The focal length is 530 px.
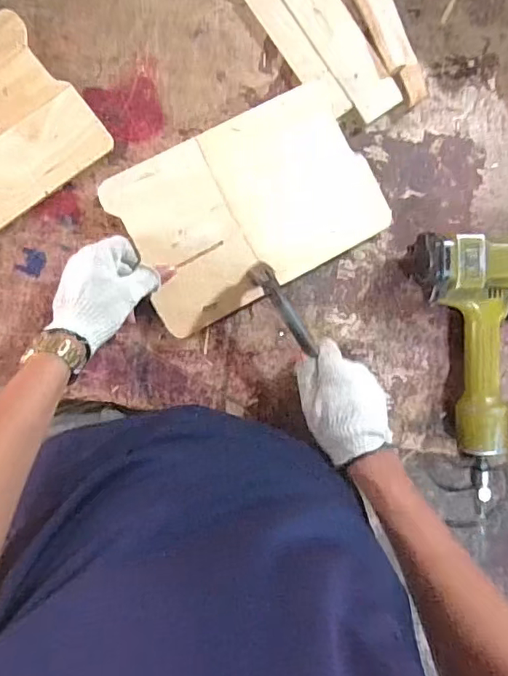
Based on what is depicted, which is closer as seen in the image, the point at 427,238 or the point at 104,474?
the point at 104,474

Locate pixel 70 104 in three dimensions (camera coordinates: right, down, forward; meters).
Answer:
(-0.196, -0.250, 0.553)

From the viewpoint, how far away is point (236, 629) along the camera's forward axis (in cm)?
25.9

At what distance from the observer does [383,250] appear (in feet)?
2.059

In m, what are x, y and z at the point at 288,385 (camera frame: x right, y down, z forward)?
(0.040, 0.054, 0.616)

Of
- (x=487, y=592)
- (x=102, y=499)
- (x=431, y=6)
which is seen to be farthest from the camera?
(x=431, y=6)

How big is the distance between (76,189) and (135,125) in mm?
96

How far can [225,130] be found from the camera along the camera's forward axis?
1.845 ft

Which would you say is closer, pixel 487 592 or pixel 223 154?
pixel 487 592

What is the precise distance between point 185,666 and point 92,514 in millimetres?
137

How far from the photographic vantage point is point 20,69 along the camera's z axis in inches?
21.39

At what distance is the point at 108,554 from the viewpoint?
32.0 cm

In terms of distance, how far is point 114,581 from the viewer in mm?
300

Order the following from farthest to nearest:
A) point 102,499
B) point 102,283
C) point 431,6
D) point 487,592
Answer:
point 431,6 > point 102,283 > point 487,592 > point 102,499

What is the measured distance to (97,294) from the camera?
0.505 meters

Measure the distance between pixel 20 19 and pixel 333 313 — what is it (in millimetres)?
465

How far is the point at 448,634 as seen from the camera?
436mm

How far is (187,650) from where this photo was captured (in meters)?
0.251

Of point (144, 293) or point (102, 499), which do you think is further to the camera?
point (144, 293)

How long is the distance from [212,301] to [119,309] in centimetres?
10.7

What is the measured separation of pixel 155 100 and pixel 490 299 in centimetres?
43.2

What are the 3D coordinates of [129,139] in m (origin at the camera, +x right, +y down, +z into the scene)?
(-0.137, -0.219, 0.574)

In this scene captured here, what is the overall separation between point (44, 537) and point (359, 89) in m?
0.551
